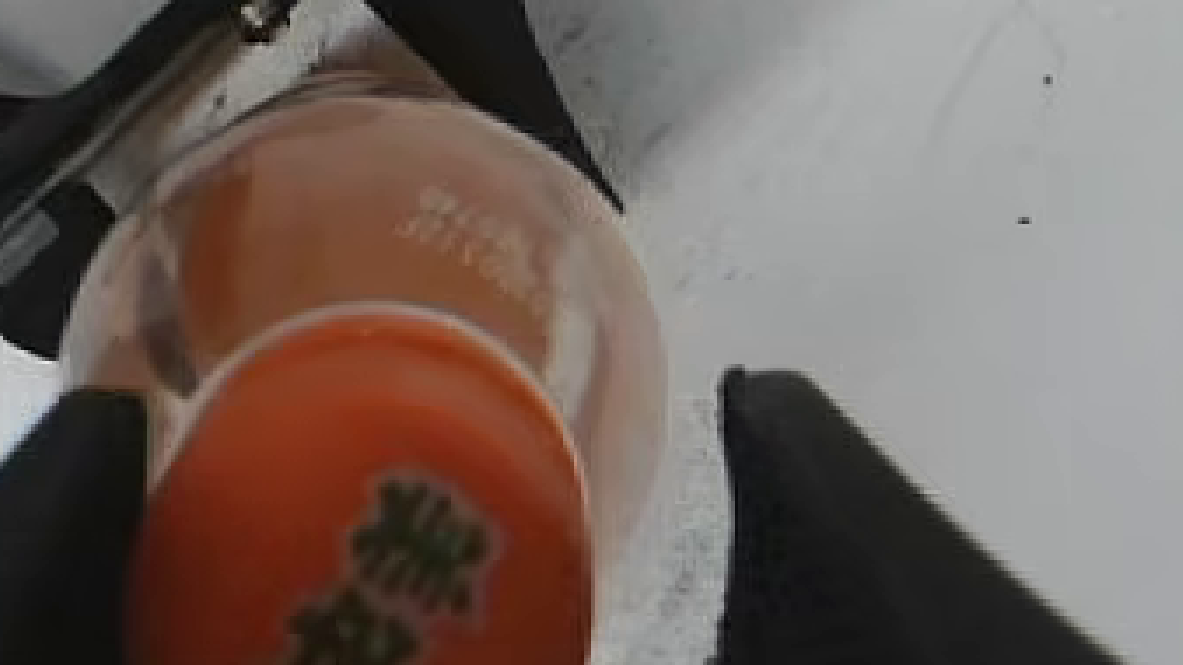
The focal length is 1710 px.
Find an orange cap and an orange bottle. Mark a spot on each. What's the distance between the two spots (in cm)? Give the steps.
Orange cap: pixel (362, 565), depth ≈ 10.2 cm
Orange bottle: pixel (376, 313), depth ≈ 11.0 cm
Gap in the image plane ≈ 1.4 cm
Depth gap = 11.0 - 10.2 = 0.8 cm
Straight-line distance = √(gap in the image plane² + depth gap²) = √(1.4² + 0.8²) = 1.6 cm
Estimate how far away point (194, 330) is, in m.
0.127
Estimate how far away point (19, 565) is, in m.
0.092
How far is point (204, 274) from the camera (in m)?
0.135
